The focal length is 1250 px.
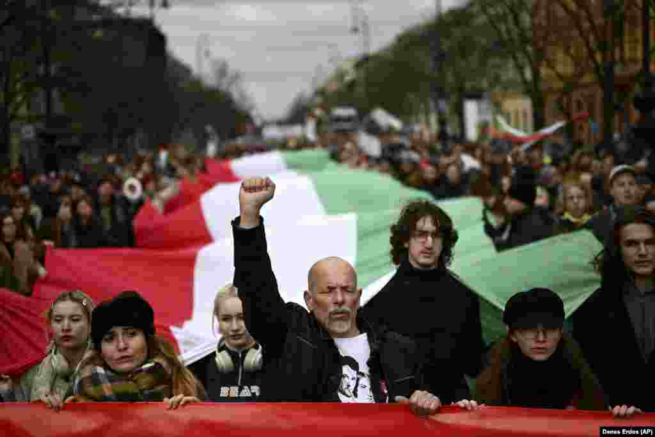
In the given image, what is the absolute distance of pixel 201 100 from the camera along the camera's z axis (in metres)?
75.1

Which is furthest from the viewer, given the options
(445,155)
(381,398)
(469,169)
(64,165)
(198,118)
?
(198,118)

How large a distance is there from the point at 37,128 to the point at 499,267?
38790 millimetres

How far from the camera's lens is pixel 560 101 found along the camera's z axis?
2756cm

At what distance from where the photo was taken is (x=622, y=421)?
419cm

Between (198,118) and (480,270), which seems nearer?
(480,270)

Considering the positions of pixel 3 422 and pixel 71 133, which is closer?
pixel 3 422

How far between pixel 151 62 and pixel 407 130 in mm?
17045

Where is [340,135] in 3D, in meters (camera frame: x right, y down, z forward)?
(0.41, -2.61, 39.44)

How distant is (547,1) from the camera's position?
28109 millimetres

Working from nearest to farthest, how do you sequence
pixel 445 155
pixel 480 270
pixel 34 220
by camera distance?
pixel 480 270 → pixel 34 220 → pixel 445 155

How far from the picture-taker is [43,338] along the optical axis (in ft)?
23.8

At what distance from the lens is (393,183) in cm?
1532

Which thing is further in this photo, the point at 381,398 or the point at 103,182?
the point at 103,182

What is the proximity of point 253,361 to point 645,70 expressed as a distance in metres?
11.9

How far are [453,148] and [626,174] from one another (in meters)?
14.8

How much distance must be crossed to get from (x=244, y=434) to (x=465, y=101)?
30805 millimetres

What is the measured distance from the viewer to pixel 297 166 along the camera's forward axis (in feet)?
77.6

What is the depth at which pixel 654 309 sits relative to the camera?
5430 mm

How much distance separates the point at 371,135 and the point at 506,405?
98.6 ft

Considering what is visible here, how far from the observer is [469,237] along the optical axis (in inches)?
381

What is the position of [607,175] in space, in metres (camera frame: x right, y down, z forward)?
(2.95, -0.45, 13.09)

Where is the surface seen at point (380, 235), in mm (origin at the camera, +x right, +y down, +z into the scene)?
(437, 141, 10203)
